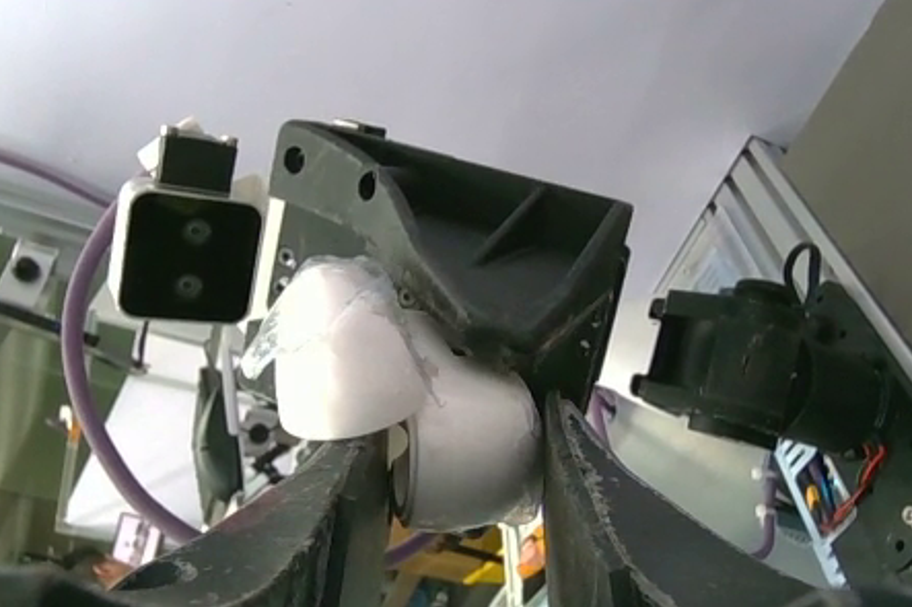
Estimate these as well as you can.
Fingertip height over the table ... 12.9 inches
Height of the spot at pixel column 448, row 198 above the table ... 13.0 inches
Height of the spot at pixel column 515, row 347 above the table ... 12.8 inches
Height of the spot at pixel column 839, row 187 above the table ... 0.0 inches
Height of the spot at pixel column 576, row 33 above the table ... 7.6 inches
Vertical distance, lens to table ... 14.5 inches
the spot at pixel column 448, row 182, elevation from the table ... 13.0 inches
